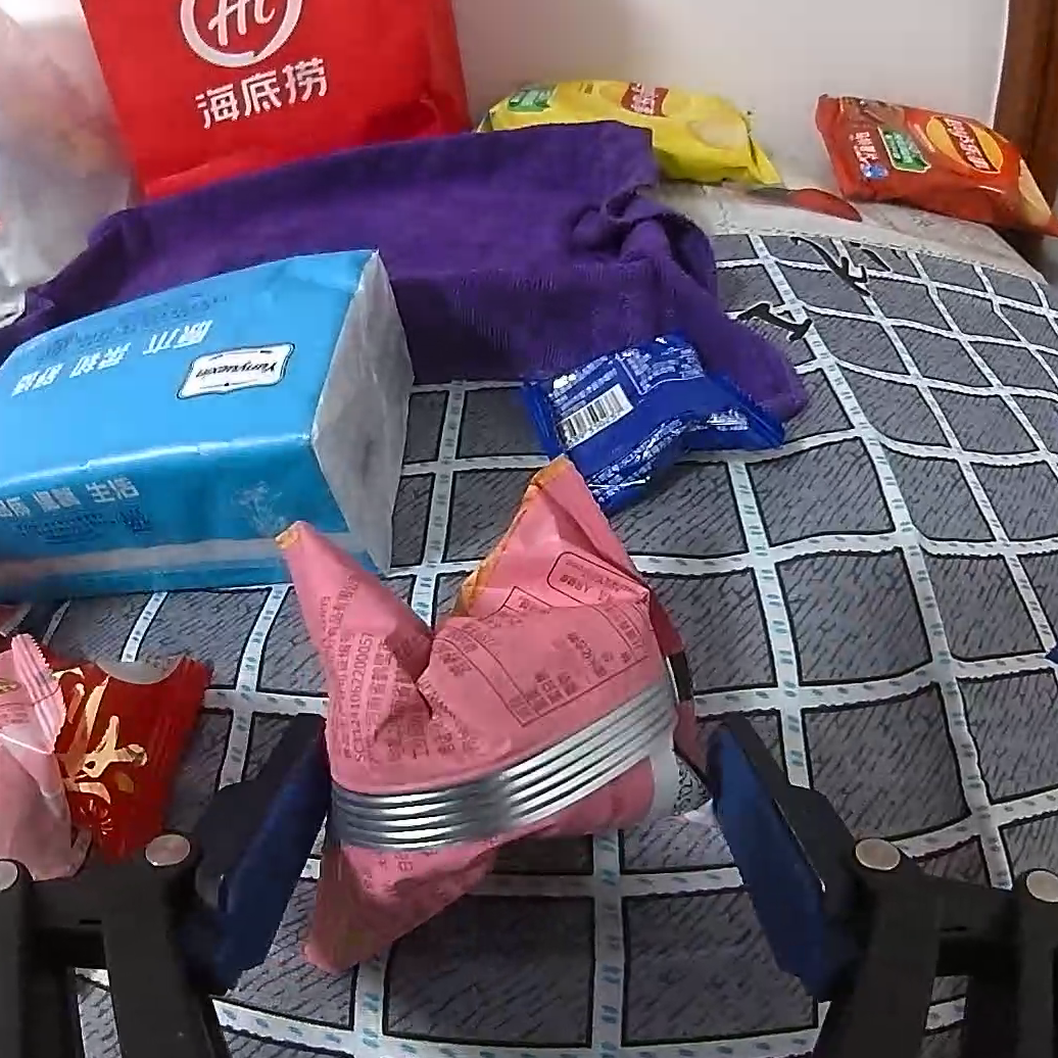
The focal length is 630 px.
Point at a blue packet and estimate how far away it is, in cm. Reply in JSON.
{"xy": [626, 413], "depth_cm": 16.7}
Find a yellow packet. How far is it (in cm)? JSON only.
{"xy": [701, 137], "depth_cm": 30.6}
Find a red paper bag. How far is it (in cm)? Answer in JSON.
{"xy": [252, 67], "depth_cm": 27.2}
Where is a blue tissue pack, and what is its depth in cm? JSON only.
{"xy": [144, 445], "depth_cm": 12.0}
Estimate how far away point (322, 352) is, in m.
0.130
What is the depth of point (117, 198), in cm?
33.9
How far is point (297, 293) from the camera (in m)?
0.147
